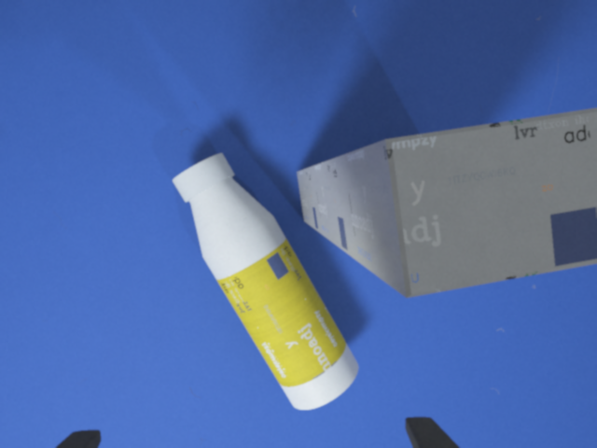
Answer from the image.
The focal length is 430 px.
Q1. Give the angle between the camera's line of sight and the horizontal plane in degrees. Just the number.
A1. 83

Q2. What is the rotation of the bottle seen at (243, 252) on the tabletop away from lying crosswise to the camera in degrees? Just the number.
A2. 61

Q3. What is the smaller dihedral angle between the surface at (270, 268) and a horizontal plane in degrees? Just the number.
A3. 20

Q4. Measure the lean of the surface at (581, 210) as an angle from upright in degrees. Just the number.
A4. 90

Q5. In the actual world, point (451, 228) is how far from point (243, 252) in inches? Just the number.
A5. 5.7

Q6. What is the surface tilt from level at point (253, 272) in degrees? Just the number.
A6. 2

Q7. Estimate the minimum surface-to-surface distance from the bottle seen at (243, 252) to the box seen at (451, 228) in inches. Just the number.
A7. 0.6

